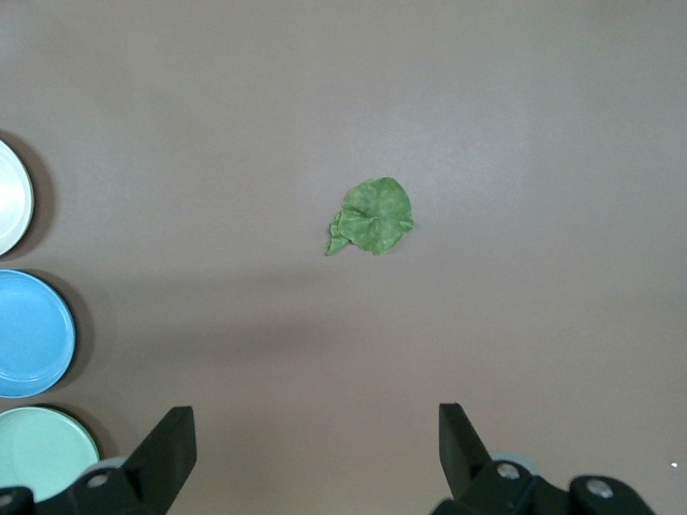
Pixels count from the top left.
Pulling the blue plate near x=37, y=322 toward the side edge of the photo it's closest to: right or left? left
Someone directly behind the camera, looking where it looks, wants to face the blue plate near x=37, y=322. Should they turn right or left? left
